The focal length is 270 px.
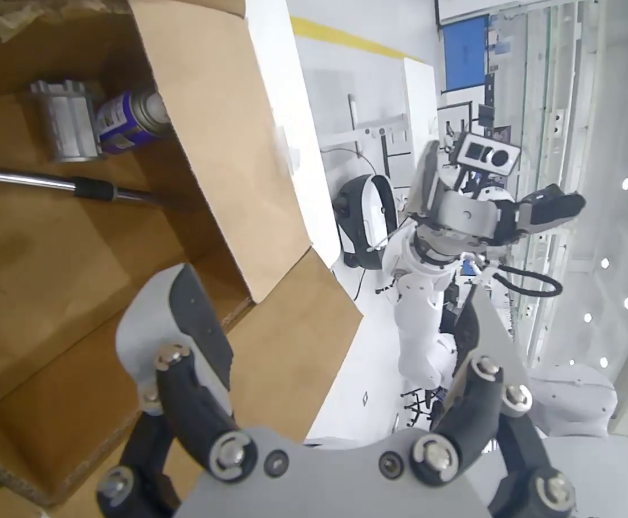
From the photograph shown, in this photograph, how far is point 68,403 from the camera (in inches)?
7.93

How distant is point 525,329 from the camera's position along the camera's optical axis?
5.601 meters

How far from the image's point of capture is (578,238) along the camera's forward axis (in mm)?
4882

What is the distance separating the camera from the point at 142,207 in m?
0.320

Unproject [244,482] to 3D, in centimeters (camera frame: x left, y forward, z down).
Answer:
(1.5, 5.4, 4.7)

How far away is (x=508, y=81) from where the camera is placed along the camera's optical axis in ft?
16.302

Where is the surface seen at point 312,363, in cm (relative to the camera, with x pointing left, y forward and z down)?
(0.1, 28.1, 11.0)

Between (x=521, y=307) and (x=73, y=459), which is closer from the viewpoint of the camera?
(x=73, y=459)

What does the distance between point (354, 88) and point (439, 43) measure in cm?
404.5

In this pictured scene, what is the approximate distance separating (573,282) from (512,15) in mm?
5224

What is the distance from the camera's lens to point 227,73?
227 mm

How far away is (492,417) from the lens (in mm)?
64

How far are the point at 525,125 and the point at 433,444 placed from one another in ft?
23.286

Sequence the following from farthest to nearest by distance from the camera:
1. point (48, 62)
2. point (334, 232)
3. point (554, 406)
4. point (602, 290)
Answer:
point (602, 290)
point (334, 232)
point (554, 406)
point (48, 62)

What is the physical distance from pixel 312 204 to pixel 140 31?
19.23 inches

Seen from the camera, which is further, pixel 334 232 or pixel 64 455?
pixel 334 232

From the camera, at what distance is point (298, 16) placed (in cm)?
166.2
